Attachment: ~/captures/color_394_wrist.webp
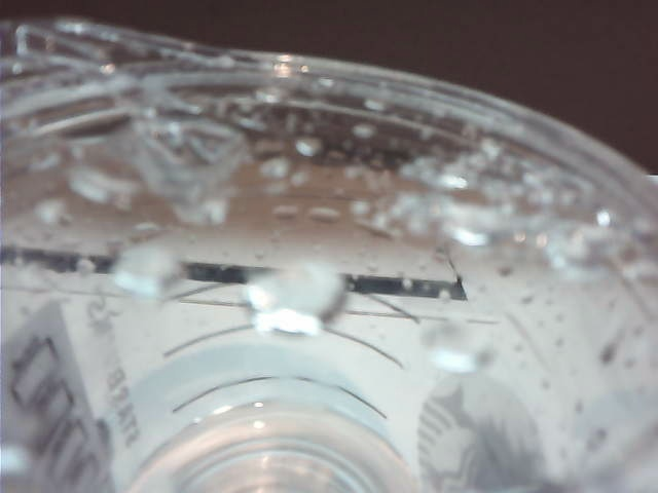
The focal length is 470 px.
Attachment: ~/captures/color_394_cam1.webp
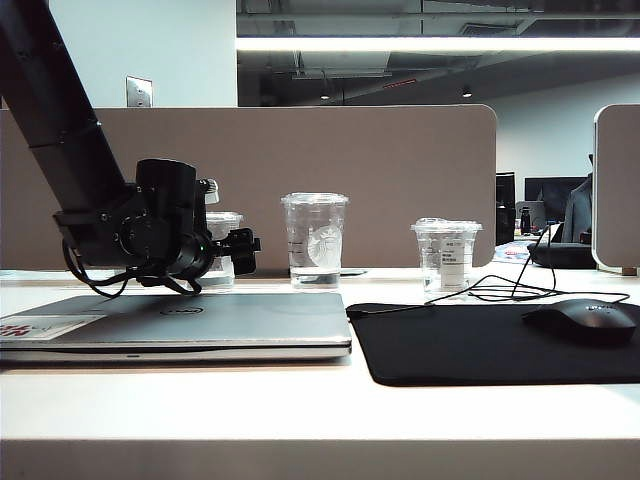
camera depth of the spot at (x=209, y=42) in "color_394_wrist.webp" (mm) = 305
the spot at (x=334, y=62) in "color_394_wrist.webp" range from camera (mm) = 313
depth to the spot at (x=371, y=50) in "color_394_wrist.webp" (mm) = 307
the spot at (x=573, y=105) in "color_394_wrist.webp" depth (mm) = 331
